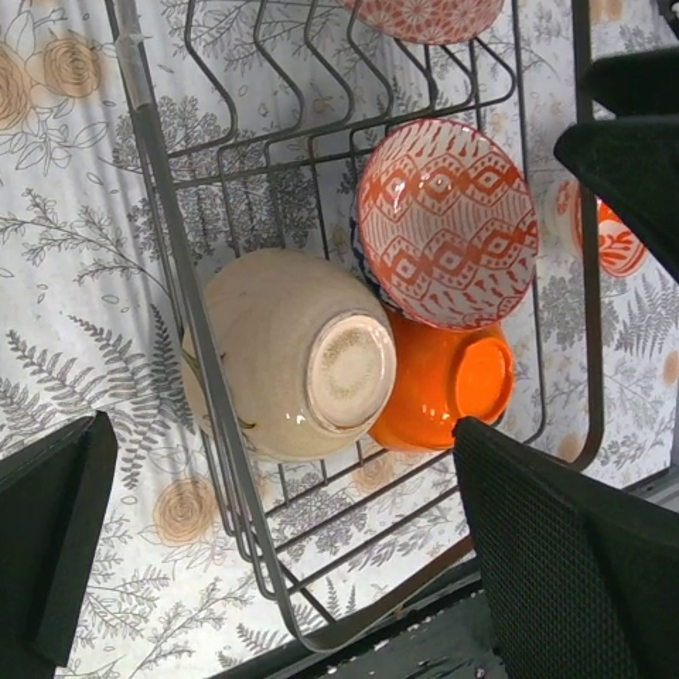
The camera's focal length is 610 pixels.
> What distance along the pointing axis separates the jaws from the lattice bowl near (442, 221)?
0.171m more.
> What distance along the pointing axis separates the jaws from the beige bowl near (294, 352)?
0.092m more.
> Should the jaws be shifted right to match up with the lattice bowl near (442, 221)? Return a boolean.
True
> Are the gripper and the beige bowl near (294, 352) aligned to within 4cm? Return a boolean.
False
